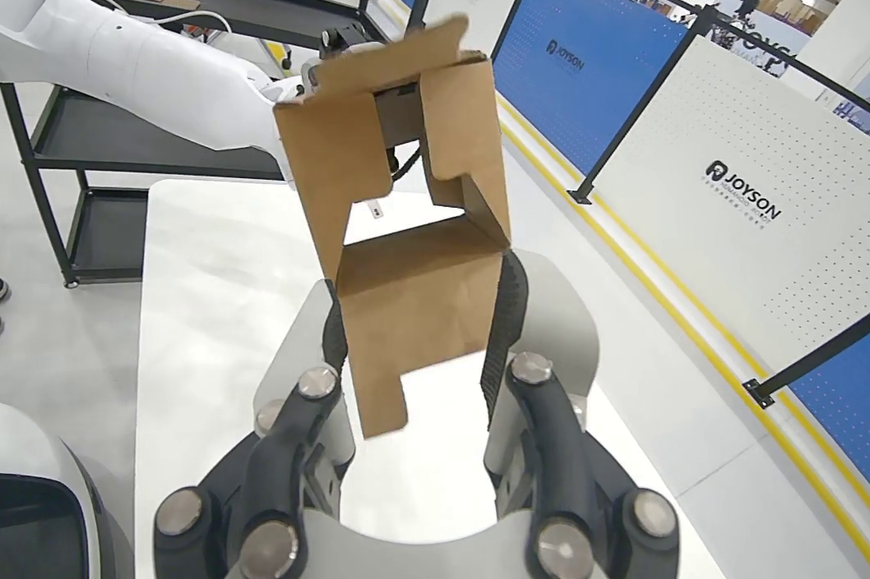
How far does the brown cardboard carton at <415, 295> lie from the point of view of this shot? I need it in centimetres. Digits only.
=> 16.8
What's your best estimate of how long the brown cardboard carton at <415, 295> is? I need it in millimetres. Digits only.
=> 118
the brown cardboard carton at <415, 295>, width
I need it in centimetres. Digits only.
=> 8.0
